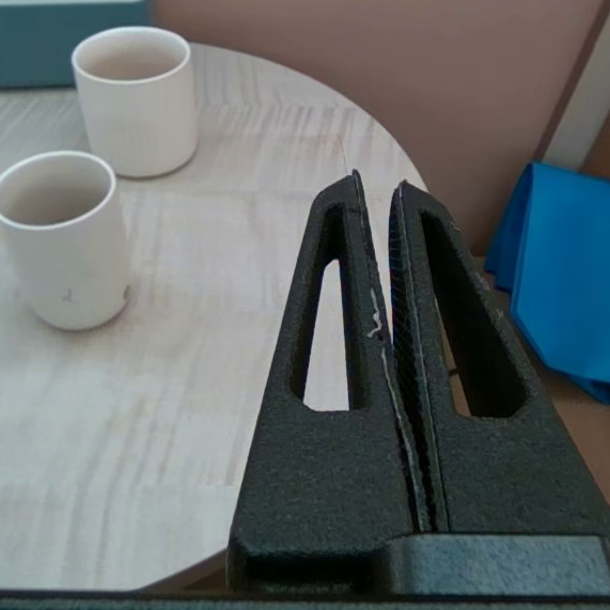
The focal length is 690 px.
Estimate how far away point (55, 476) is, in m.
0.38
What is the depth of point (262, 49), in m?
0.81
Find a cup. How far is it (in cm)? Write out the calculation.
Location: (130, 63)
Opposite edges: (128, 27), (143, 176)
Span in pixels = sqrt((143 - 128)^2 + (176 - 27)^2) = 150 px
Real span ≈ 12.8 cm
Distance from the camera = focal length * real span / span in pixels = 690 * 12.8 / 150 = 58.9 cm
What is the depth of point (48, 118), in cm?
64.0
